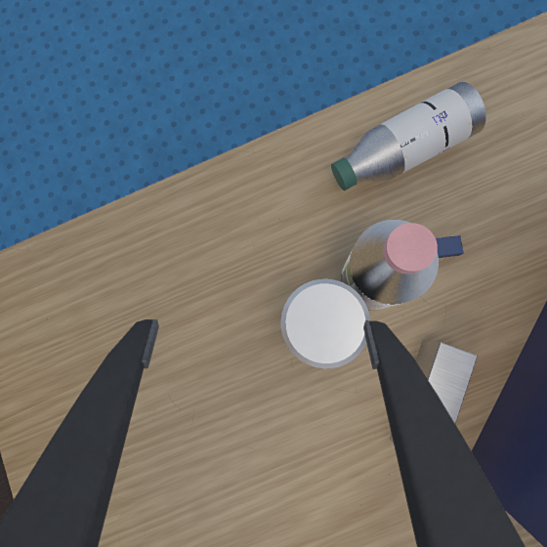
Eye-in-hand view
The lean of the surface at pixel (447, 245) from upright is 90°.
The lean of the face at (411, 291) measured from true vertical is 28°.
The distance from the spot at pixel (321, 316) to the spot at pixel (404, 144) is 195 millimetres.
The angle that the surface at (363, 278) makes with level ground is 63°.
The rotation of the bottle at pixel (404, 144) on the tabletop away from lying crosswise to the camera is 27°.
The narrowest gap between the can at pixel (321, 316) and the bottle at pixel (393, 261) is 4 millimetres.
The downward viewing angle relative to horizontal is 81°.
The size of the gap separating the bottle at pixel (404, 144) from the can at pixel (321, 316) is 102 millimetres.
